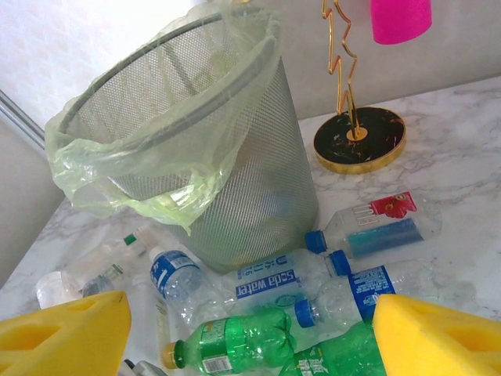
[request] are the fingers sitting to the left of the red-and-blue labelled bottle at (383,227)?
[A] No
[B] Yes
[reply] [B]
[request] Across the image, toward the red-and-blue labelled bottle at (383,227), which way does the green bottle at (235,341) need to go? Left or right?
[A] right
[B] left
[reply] [A]
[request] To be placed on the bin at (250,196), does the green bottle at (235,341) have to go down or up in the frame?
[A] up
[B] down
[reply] [A]
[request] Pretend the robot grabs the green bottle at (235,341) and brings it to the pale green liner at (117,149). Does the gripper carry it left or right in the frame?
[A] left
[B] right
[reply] [A]
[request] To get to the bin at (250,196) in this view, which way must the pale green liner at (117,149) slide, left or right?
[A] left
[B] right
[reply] [B]
